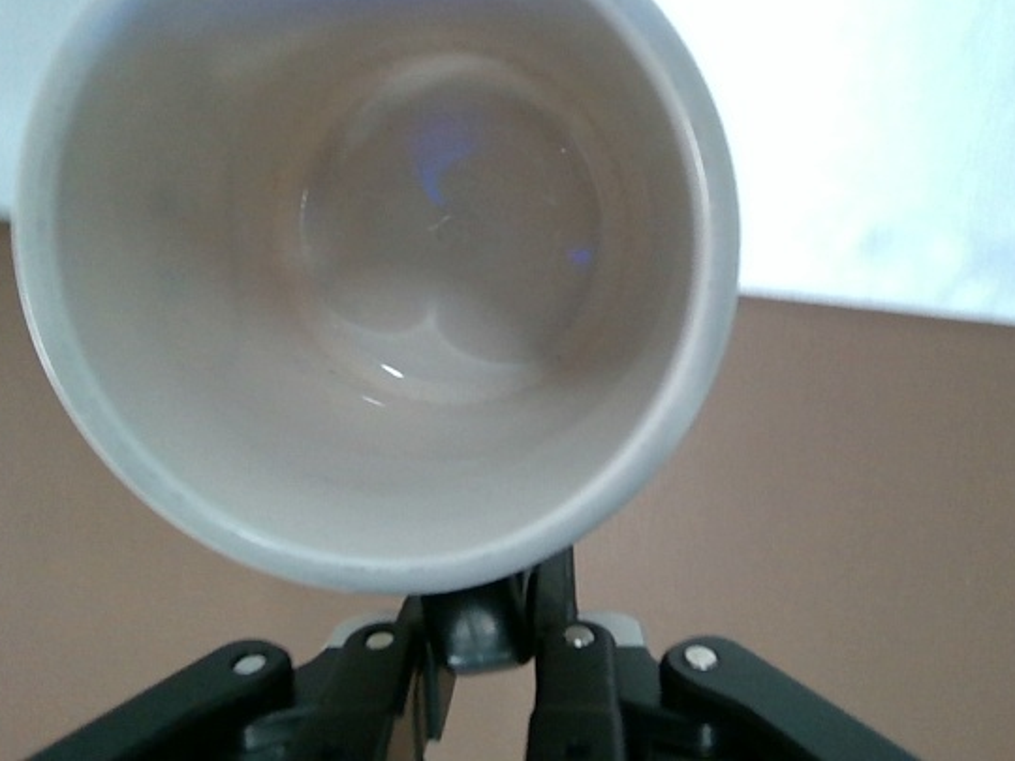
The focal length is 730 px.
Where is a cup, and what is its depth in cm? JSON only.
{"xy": [374, 224], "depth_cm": 17.5}
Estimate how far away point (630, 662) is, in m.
0.116
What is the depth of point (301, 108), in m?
0.153
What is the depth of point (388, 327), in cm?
17.7
